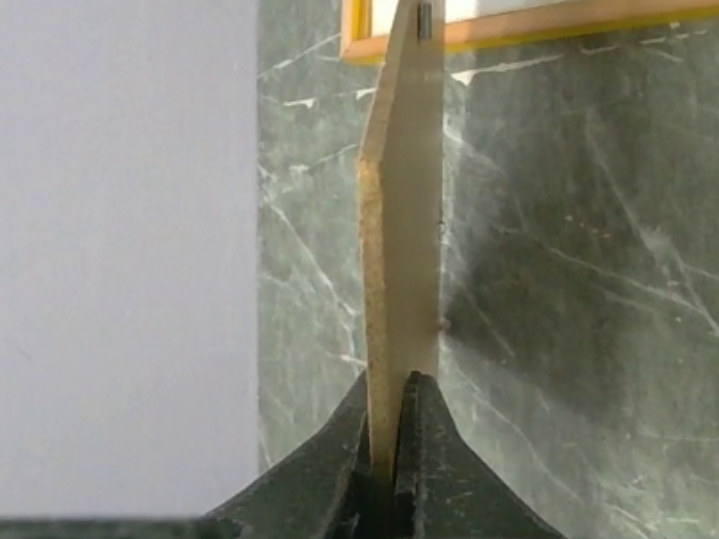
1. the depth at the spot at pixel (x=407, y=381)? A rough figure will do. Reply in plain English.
Measured from the camera, the spot at pixel (x=407, y=381) is 13 centimeters away.
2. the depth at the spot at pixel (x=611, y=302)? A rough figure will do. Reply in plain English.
Measured from the camera, the spot at pixel (x=611, y=302) is 45 centimeters away.
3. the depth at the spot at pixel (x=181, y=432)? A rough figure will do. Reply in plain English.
Measured from the camera, the spot at pixel (x=181, y=432) is 75 centimeters away.
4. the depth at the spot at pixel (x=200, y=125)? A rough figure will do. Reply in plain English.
Measured from the camera, the spot at pixel (x=200, y=125) is 74 centimeters away.
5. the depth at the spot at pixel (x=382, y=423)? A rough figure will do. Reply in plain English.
Measured from the camera, the spot at pixel (x=382, y=423) is 11 centimeters away.
